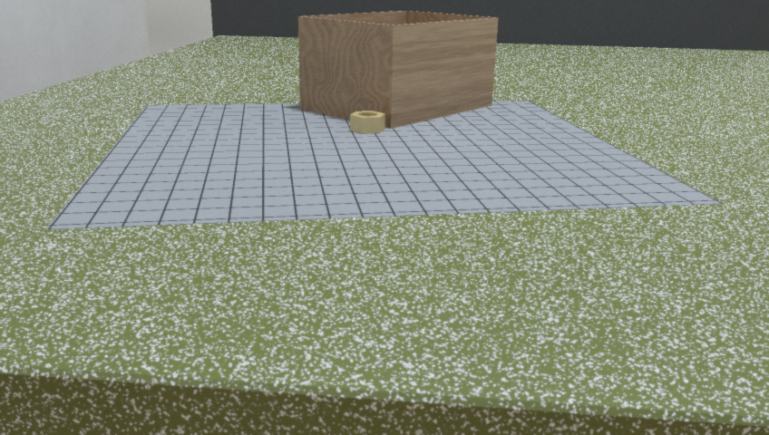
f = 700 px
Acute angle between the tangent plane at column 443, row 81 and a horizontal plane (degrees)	90
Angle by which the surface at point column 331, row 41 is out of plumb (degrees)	0
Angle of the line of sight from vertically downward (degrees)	70
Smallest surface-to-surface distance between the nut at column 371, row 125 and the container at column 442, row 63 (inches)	0.2
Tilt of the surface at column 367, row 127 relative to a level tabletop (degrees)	90
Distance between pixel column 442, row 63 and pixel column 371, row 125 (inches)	4.0
